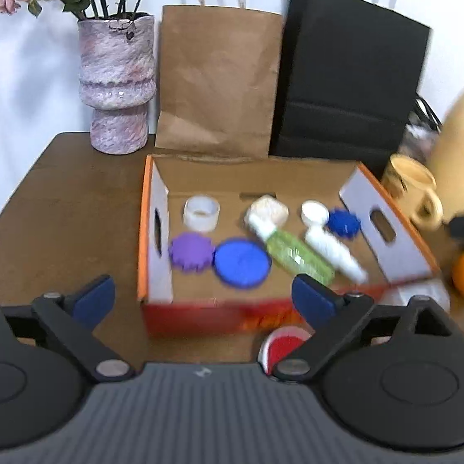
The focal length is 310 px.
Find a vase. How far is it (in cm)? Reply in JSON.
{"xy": [118, 63], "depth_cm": 41.7}
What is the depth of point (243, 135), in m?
0.533
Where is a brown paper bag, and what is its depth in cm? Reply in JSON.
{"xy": [218, 54], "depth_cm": 46.9}
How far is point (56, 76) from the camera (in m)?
0.540
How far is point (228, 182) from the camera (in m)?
0.442
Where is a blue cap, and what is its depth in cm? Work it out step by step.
Pixel: (242, 263)
Edges: (215, 251), (267, 275)
Size in the image = sqrt((267 - 215)^2 + (275 - 251)^2) = 57 px
Physical size: about 6.6 cm
Depth = focal length * physical size / size in the image = 310 * 6.6 / 57 = 35.9 cm
